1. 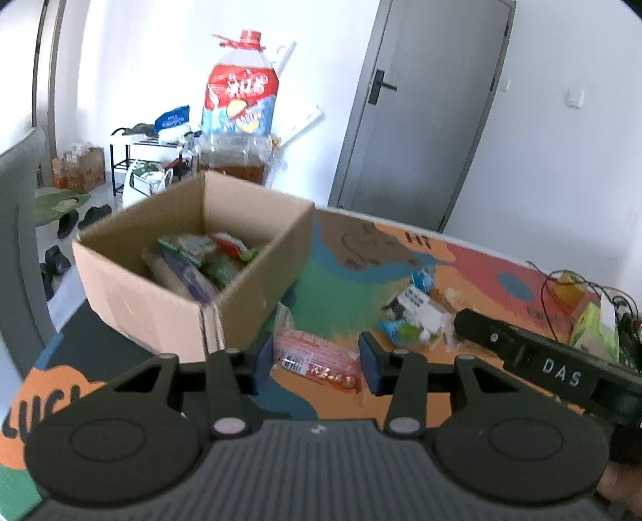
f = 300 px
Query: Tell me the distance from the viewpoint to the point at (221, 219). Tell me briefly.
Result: The depth is 376 millimeters.
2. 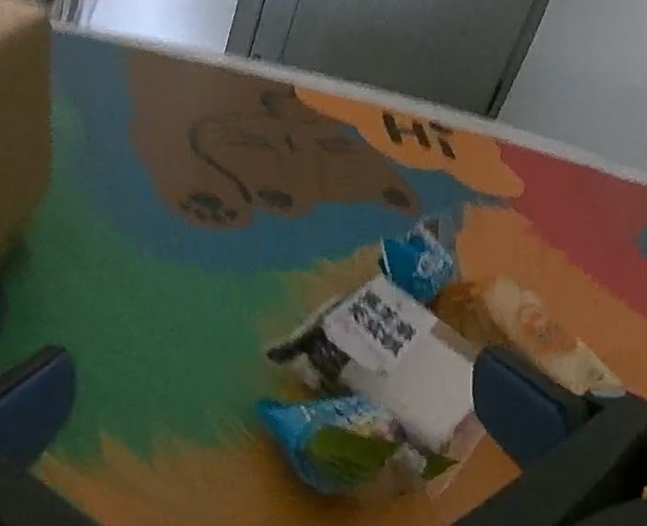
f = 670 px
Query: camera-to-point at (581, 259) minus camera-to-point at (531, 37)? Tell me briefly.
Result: I'd say -1504 millimeters.
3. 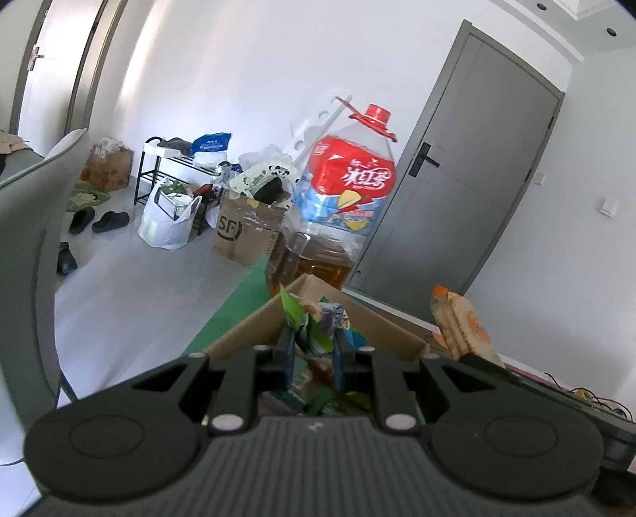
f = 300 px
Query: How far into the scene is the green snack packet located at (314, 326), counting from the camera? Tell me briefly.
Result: Approximately 144 millimeters.
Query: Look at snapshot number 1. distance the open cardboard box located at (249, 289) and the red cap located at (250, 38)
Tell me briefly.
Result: About 368 millimeters.
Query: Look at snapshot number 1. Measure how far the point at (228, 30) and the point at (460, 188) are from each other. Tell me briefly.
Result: My estimate is 1906 millimeters.
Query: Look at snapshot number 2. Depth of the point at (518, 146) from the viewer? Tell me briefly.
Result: Maybe 491 millimeters.
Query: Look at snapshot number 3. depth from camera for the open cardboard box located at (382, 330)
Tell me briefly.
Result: I'd estimate 303 millimeters.
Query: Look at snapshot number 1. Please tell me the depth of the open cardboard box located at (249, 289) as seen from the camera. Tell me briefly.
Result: Roughly 209 millimeters.
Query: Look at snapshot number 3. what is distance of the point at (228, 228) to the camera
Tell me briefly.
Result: Roughly 1712 millimeters.
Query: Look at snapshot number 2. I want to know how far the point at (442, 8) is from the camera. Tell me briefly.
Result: I'd estimate 1846 millimeters.
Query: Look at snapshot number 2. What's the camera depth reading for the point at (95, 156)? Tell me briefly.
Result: Looks like 319 millimeters.
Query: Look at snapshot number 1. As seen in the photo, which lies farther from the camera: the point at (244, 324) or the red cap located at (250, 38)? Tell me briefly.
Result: It's the red cap located at (250, 38).
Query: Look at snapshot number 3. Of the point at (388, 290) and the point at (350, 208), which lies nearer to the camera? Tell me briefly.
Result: The nearer one is the point at (350, 208).
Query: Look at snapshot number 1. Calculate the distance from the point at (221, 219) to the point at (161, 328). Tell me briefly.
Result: It's about 215 millimeters.
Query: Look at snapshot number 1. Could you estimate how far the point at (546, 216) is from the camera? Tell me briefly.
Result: I'd estimate 1021 millimeters.
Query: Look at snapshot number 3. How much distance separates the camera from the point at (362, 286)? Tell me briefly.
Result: Somewhere near 2132 millimeters.
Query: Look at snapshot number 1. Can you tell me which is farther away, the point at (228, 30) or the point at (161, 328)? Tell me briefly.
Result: the point at (228, 30)
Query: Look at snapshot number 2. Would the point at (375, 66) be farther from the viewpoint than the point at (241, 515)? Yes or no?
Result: Yes
